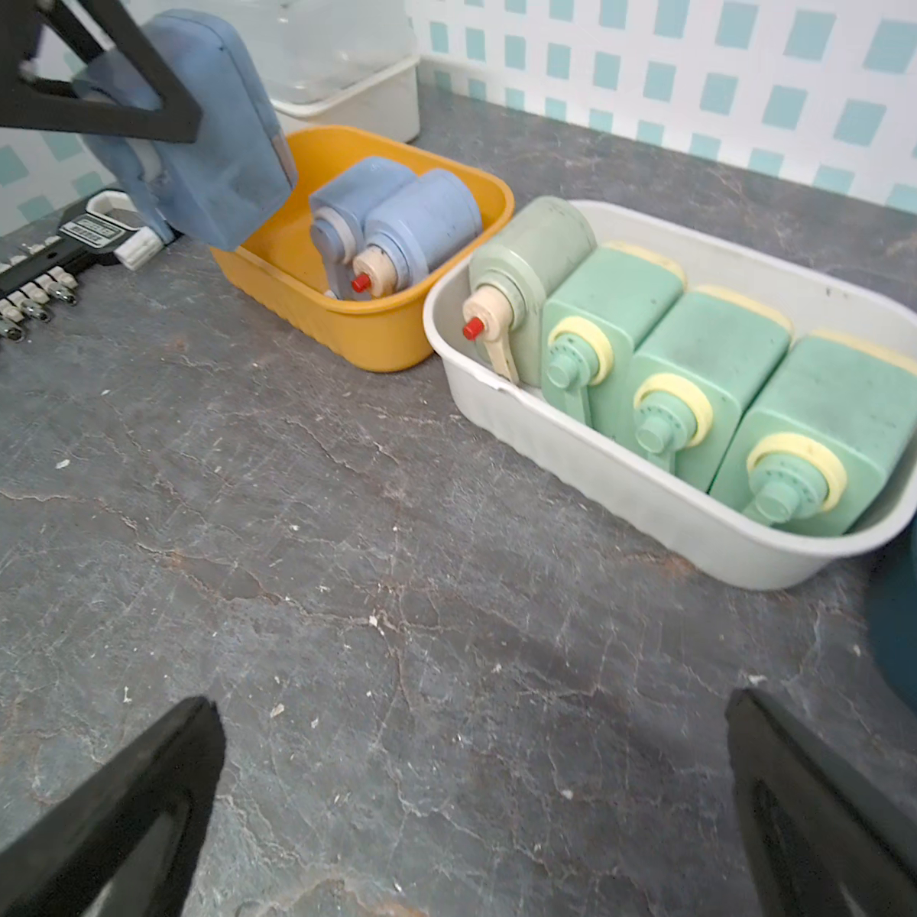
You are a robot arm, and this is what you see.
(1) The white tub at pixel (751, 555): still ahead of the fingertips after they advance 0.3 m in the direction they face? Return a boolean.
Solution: false
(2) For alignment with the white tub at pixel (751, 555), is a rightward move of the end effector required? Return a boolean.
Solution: true
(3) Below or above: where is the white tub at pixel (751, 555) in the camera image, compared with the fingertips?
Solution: above
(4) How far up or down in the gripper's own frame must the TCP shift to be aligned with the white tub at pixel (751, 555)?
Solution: down: 0.045 m
